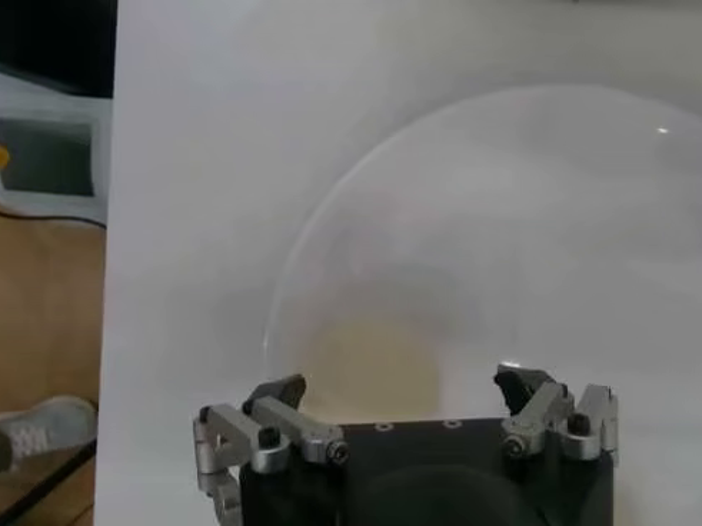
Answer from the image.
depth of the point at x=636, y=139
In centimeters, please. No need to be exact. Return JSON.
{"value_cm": 25}
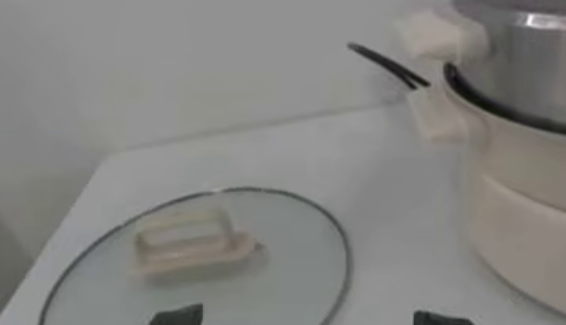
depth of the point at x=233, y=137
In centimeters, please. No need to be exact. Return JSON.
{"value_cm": 72}
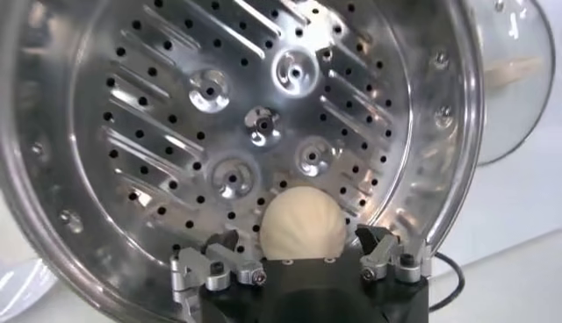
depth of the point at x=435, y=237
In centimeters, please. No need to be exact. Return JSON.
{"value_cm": 21}
